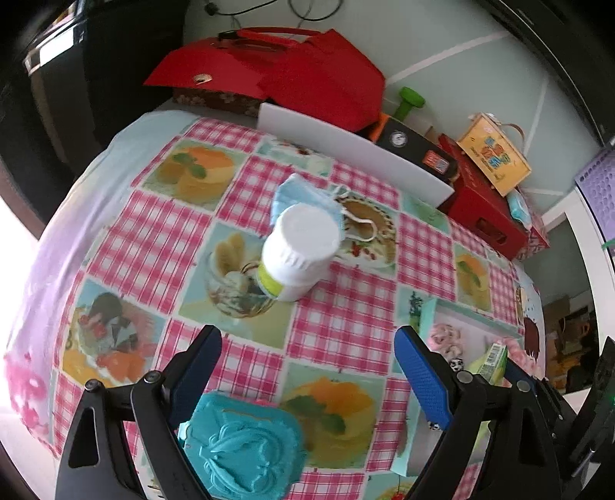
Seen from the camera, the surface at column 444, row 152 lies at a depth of 36.0 cm.
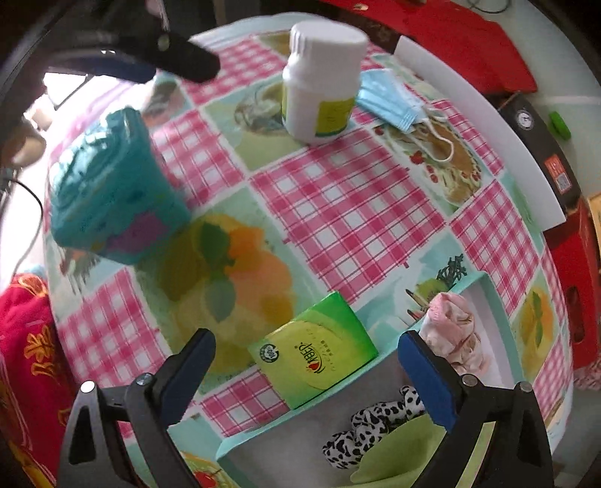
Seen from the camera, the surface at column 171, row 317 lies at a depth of 14.4 cm.
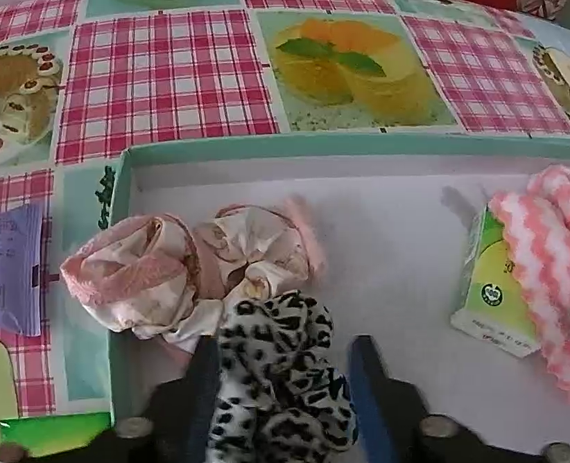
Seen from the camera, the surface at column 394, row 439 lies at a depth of 7.6 cm.
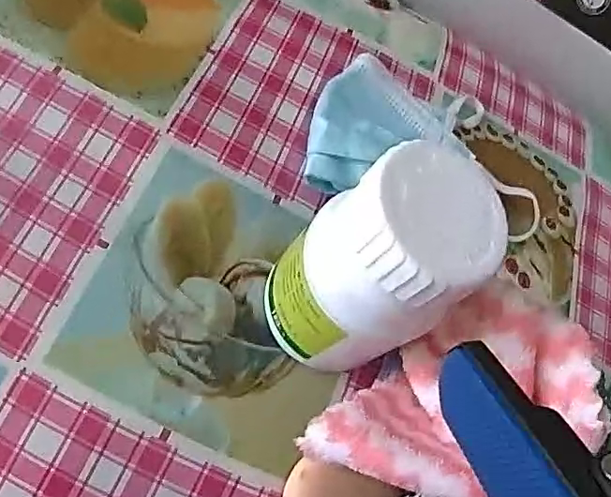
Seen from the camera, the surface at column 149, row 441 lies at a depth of 20.9 cm.
